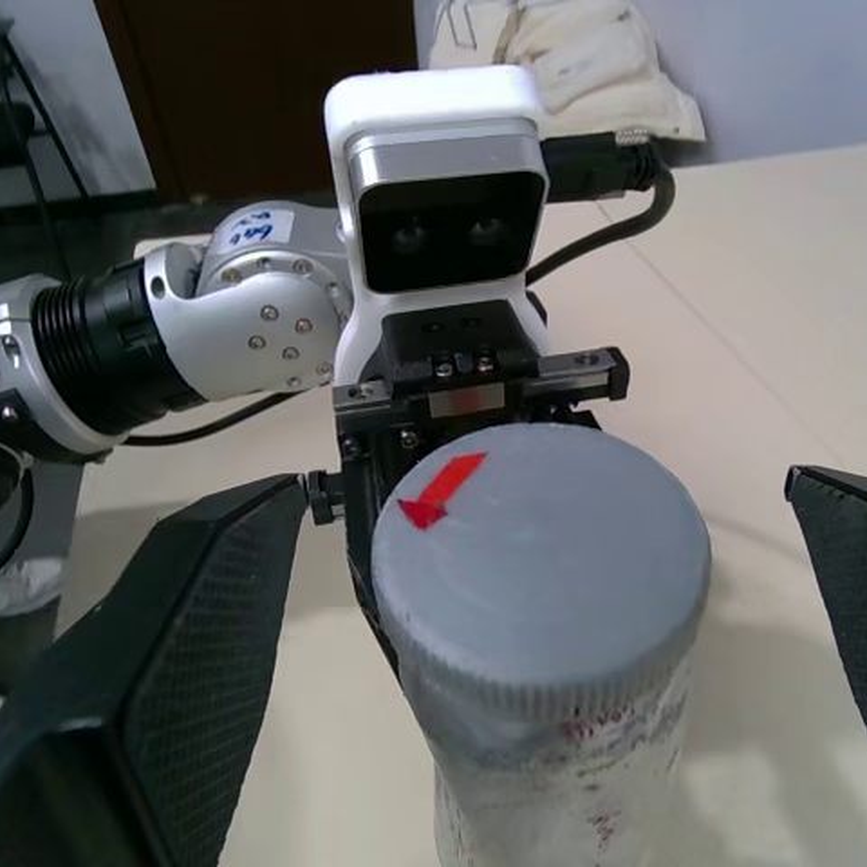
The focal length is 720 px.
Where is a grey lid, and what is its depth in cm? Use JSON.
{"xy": [551, 596], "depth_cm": 9.0}
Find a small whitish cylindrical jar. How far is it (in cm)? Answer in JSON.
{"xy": [544, 551], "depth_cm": 9.5}
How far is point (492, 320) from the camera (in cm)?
19.0
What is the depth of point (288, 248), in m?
0.24
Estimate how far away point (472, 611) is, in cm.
8.8
